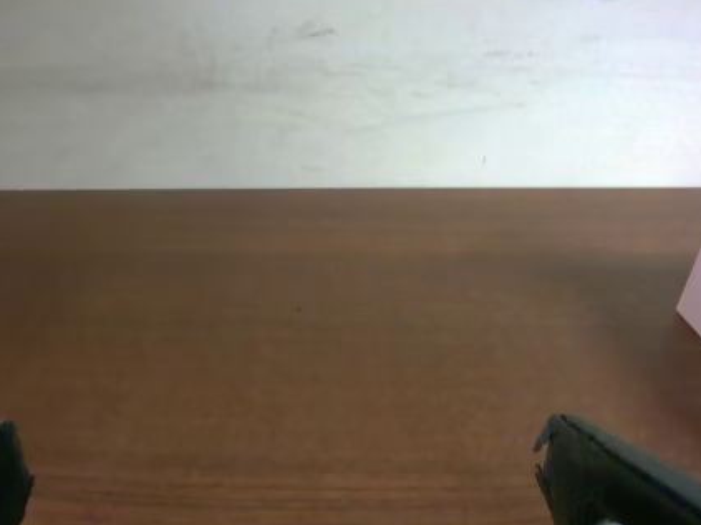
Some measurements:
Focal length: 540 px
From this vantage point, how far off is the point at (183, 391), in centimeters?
33.7 cm

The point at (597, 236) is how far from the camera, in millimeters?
520 mm

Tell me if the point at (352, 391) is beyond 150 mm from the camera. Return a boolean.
true

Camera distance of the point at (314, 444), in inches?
12.0 in

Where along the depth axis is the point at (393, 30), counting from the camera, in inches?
21.7 in

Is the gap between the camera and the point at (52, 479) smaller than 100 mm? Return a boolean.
false

